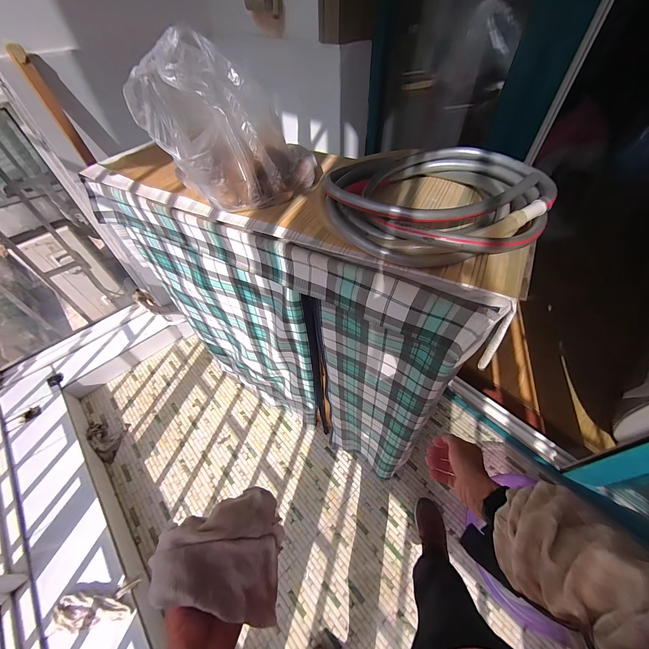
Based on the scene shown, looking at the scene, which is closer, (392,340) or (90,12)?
(392,340)

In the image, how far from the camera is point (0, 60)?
683 mm

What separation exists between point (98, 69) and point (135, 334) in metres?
1.106

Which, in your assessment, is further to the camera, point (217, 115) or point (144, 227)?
point (144, 227)

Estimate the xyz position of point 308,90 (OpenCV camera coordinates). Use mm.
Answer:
(-46, -671, 800)

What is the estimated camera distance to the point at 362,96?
0.793 m

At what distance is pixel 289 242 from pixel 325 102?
55.4 cm

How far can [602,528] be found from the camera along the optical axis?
0.869 ft

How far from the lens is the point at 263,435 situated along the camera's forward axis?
126.2cm

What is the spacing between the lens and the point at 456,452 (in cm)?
42.9

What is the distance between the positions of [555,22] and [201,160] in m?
0.667

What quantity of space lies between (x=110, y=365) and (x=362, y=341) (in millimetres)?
1472

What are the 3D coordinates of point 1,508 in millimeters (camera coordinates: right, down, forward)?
(-1170, 666, 1010)

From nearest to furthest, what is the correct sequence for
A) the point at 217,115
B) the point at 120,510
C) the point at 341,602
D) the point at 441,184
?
the point at 217,115
the point at 441,184
the point at 341,602
the point at 120,510

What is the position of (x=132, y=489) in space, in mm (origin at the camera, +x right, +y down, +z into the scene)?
(-787, 680, 1146)

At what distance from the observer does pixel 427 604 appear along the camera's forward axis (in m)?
0.647

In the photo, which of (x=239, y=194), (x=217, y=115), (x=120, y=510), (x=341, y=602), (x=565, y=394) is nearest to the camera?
(x=217, y=115)

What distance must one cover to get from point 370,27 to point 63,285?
1926 millimetres

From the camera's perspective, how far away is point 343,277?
1.588 feet

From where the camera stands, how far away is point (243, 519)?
12.14 inches

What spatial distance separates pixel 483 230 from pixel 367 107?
2.174 ft

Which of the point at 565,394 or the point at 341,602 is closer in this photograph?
the point at 341,602

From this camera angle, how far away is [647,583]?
0.707 ft
